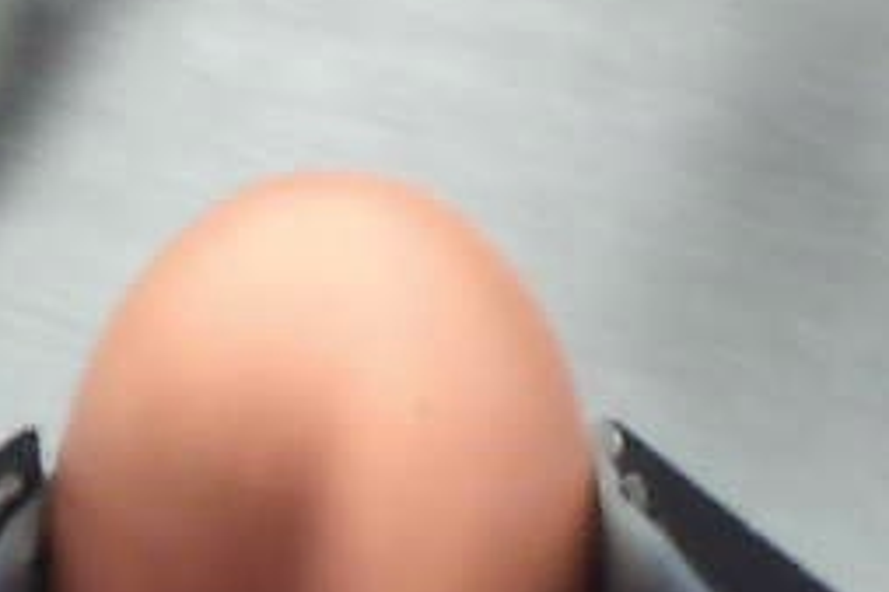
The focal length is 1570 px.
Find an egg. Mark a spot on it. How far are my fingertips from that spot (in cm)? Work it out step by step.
Where the fingertips would meet: pixel (320, 471), depth ~ 13.4 cm
Egg: pixel (320, 513), depth ~ 10.5 cm
Ahead = object depth - fingertip depth = 10.5 - 13.4 = -2.9 cm
Right of the fingertips ~ 0.0 cm
Down from the fingertips ~ -0.3 cm
Total distance = sqrt(ahead**2 + right**2 + down**2) = sqrt((-2.9)**2 + 0.0**2 + (-0.3)**2) = 2.9 cm
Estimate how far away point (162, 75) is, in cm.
31.7
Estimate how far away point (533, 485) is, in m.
0.113
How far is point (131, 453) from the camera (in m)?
0.111
